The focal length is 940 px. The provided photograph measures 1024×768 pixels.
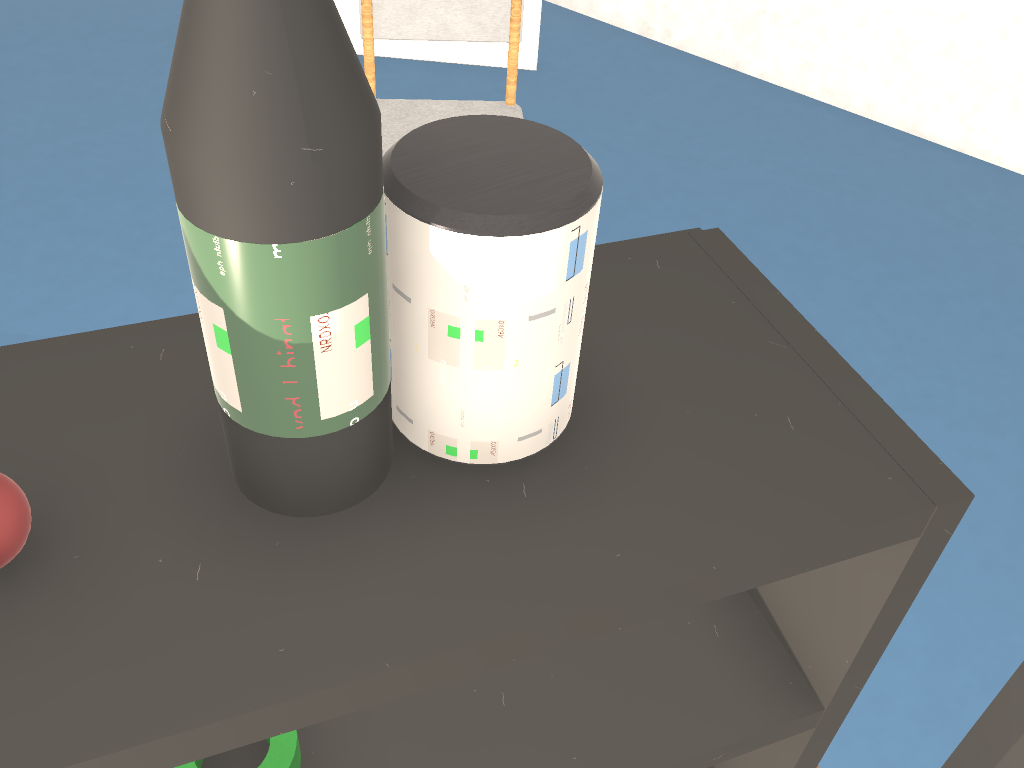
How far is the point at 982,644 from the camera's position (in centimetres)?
192.3

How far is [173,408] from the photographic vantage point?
0.370m

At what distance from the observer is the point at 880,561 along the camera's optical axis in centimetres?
39.3

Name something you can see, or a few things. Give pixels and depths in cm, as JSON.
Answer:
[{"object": "can", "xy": [487, 283], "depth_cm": 29.6}]

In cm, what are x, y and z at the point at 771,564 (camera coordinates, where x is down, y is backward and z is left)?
(6.5, -33.7, -9.3)

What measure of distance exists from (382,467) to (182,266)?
2.571 m

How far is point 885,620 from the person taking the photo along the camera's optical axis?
0.408 metres

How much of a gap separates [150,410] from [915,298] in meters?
2.807

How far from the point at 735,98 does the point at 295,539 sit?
3777mm

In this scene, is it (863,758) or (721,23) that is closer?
(863,758)

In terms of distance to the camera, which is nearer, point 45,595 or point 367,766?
point 45,595

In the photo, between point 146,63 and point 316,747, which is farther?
point 146,63

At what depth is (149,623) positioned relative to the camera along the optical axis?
0.298 m

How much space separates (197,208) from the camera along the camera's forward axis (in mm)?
256

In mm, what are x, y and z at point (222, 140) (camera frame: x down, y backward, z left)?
(-62, -239, 74)

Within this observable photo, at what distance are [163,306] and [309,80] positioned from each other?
251.3 centimetres

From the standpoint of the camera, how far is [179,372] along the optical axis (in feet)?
1.266

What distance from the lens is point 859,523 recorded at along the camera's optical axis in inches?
13.65
